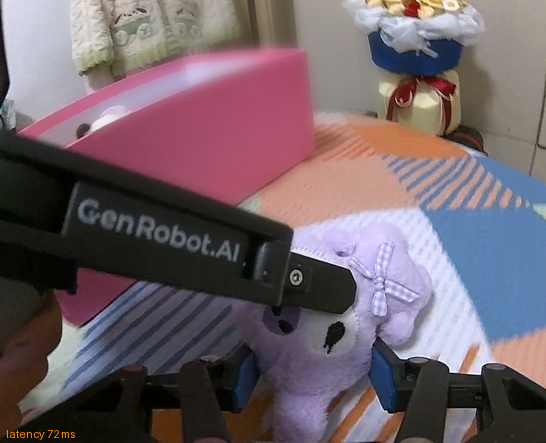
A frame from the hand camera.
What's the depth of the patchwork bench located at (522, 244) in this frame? 21.6cm
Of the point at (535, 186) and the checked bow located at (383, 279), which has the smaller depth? the checked bow located at (383, 279)
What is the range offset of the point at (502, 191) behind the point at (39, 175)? 23.3cm
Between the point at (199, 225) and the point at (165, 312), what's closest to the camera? the point at (199, 225)
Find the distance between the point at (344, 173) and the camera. 32.9cm
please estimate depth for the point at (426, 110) 67.6cm
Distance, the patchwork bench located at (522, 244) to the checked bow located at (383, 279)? 16.9cm
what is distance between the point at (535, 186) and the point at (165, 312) 36.7cm
